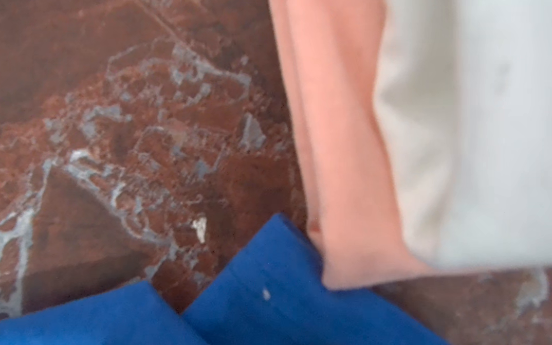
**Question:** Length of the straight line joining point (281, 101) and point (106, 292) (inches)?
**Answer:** ~2.8 in

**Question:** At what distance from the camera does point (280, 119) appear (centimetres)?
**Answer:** ~9.7 cm

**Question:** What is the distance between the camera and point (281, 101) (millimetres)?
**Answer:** ~97 mm

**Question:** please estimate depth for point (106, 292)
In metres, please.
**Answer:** ~0.093 m

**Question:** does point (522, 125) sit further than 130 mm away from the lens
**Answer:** no

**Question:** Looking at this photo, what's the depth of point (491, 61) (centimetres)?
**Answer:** ~5.2 cm

